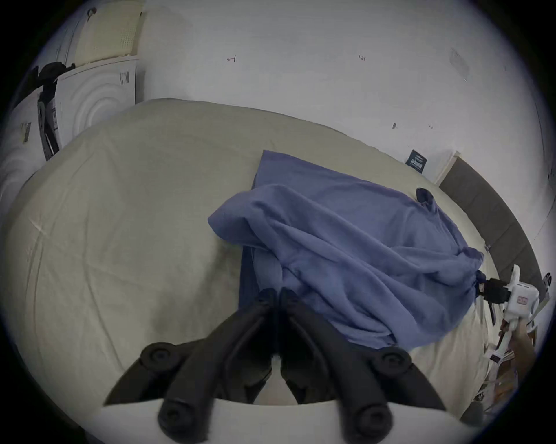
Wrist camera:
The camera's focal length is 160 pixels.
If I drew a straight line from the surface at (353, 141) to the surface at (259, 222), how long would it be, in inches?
Approximately 29.4 in.

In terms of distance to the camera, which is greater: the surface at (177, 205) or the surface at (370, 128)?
The surface at (370, 128).

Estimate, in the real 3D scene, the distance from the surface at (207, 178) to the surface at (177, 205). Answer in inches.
Approximately 2.4 in.

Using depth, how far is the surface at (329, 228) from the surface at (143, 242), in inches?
Approximately 7.4 in.

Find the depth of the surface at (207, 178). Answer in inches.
Approximately 7.9 in.

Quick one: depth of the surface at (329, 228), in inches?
Approximately 6.8 in.

